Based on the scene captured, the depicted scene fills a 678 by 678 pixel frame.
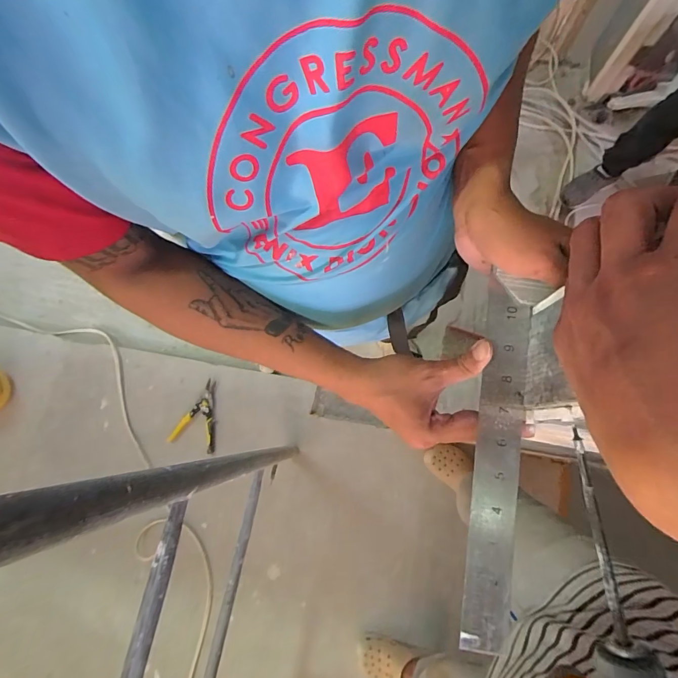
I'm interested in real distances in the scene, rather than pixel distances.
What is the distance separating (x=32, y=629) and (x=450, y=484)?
3.964 feet

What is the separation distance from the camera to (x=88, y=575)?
119.0cm

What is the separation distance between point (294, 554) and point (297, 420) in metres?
0.393

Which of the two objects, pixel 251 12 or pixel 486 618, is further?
pixel 486 618

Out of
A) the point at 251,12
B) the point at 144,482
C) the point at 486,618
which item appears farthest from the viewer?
the point at 144,482

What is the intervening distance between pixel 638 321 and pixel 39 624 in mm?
1530

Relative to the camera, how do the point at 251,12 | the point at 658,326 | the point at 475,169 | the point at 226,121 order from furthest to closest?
the point at 475,169 > the point at 226,121 > the point at 251,12 > the point at 658,326

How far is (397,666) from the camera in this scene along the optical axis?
1.022 metres

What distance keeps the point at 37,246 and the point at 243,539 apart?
2.439 ft

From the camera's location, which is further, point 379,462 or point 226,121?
point 379,462

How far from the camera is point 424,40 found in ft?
0.631

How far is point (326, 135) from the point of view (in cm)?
22.0

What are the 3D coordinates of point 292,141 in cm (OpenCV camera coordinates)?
(-2.7, -11.4, 22.4)

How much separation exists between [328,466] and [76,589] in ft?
2.701

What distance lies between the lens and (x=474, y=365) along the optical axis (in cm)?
31.9

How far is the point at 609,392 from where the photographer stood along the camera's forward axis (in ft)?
0.465

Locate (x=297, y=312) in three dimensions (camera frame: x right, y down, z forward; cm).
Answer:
(-4.1, -2.6, 38.7)

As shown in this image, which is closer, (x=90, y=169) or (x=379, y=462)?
(x=90, y=169)

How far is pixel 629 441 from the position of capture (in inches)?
5.10

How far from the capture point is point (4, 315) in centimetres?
132.7

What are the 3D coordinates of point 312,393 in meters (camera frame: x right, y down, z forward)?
(-0.088, 0.185, 1.310)

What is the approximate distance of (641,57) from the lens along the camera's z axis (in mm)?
1273

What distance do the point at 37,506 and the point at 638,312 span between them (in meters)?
0.342
